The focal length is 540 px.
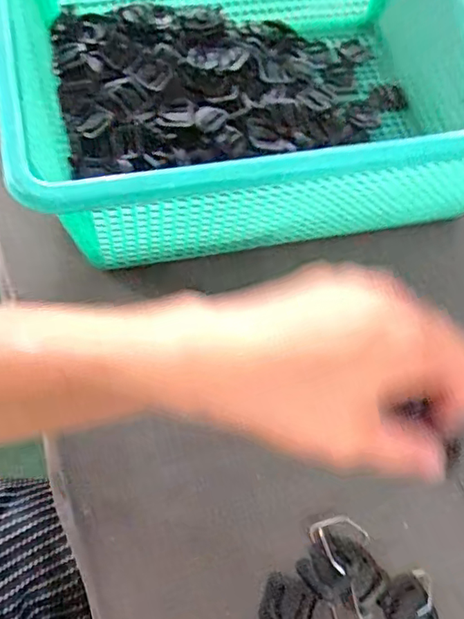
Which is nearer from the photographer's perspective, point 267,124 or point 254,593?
point 254,593

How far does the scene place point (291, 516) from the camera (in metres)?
0.34

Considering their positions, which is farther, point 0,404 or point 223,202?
point 223,202

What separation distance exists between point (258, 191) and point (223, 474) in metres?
0.19

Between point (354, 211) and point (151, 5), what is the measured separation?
0.28m

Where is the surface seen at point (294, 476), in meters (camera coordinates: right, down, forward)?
(0.041, 0.112, 0.349)

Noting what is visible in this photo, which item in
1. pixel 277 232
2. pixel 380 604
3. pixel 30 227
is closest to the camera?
pixel 380 604

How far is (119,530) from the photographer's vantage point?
0.34 m

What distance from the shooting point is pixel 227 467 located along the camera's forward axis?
351mm

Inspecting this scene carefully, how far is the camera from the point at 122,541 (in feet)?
1.12

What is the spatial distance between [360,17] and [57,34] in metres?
0.30

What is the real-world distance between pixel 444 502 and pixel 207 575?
16.8 centimetres

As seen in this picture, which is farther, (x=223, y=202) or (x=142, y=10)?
(x=142, y=10)

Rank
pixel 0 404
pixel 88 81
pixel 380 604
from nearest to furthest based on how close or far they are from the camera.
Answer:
pixel 0 404
pixel 380 604
pixel 88 81

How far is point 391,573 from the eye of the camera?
335 millimetres

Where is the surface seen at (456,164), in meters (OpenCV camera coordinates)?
(0.152, -0.096, 0.377)

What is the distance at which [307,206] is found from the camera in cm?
39.0

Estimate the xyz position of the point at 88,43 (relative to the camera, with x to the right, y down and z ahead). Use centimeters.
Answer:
(-12.2, -22.2, 47.6)

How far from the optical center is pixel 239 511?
347mm

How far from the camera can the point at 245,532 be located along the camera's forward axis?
1.126 ft

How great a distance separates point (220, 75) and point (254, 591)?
41.0cm

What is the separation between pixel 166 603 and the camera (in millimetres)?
329

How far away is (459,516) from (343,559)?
0.287 feet
